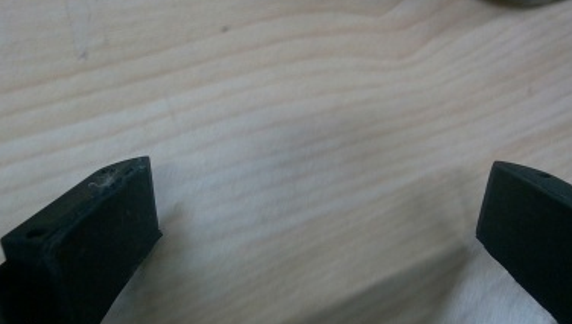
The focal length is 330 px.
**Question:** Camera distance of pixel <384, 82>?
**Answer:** I'd say 5.0 inches.

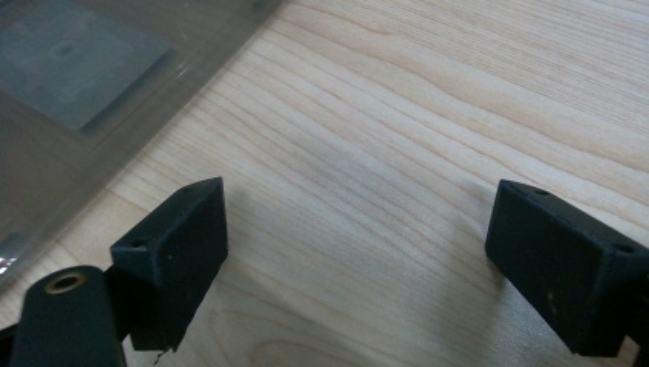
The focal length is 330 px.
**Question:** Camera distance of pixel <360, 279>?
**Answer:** I'd say 3.8 inches.

